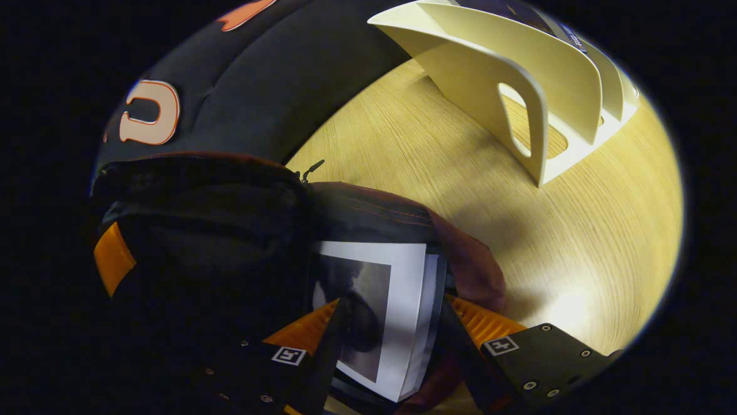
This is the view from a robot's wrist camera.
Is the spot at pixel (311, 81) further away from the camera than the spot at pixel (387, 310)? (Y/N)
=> Y
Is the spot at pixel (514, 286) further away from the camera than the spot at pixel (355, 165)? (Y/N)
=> N
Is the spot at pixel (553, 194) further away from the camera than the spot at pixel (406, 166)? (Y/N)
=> N
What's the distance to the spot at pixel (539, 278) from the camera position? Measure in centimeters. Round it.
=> 12
